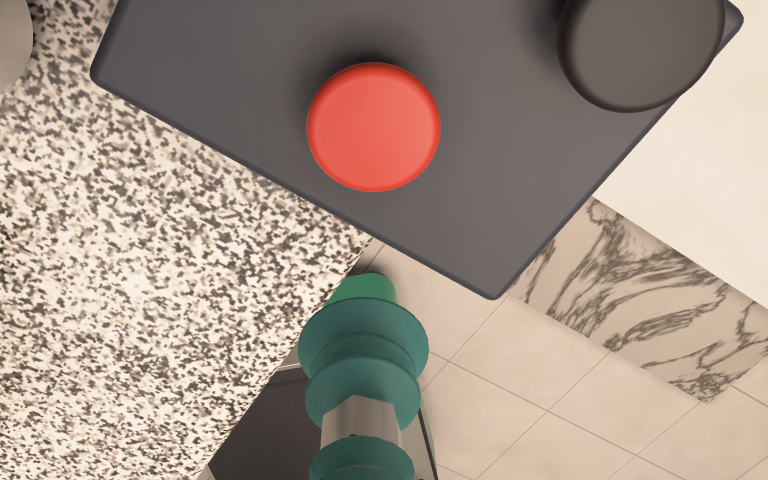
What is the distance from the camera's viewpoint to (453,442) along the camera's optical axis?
1.640m

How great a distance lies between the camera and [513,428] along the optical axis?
63.74 inches

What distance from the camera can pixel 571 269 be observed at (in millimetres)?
1366

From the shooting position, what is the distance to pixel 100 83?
0.221 metres

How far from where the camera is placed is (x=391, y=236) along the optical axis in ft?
0.831

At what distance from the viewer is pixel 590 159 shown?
0.782ft

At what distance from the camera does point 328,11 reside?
0.210 meters

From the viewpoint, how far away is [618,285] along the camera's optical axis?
4.557 ft

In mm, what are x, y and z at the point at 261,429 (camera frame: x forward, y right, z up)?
(1255, -238, -368)

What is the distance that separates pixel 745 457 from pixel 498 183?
1804 millimetres

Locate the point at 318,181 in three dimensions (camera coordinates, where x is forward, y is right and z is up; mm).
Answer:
(241, -24, 22)

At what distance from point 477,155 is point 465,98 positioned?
0.022m

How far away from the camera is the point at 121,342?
1.106 ft

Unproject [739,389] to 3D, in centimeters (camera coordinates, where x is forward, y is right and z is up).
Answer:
(156.6, 86.2, -36.3)

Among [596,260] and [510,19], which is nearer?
[510,19]

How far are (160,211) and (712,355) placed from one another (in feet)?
4.924

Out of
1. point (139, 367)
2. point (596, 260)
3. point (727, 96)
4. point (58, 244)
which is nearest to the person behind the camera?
point (58, 244)

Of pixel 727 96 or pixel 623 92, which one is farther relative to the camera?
pixel 727 96

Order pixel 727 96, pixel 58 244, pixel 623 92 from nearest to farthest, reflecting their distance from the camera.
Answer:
pixel 623 92 → pixel 58 244 → pixel 727 96

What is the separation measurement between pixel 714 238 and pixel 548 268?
0.331m

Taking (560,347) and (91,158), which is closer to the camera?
(91,158)

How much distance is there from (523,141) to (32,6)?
0.197 m

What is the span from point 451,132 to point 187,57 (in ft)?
0.309
